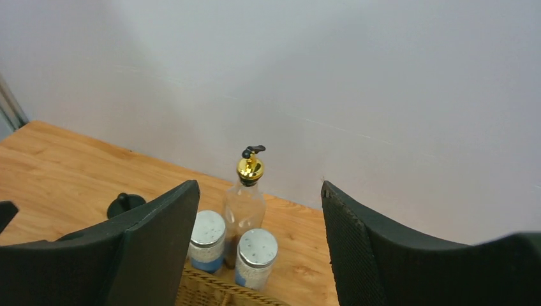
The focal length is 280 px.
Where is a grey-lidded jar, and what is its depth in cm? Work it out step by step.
Pixel: (258, 243)
Edge pixels: (237, 253), (273, 263)
Apparent span = √((273 − 237)² + (263 − 253)²) = 37 px
Actual span ≈ 5.3 cm
Depth = focal length × actual span / apparent span = 280 × 5.3 / 37 = 40.1 cm
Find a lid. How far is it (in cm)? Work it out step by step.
Pixel: (209, 225)
Edge pixels: (204, 246), (213, 212)
Apparent span = √((213 − 204)² + (246 − 212)²) = 35 px
Actual span ≈ 5.3 cm
Depth = focal length × actual span / apparent span = 280 × 5.3 / 35 = 42.4 cm
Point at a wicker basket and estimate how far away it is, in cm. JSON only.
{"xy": [203, 290], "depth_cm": 45.0}
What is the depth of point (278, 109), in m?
0.48
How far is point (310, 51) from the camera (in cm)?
40.3
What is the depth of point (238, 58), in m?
0.44
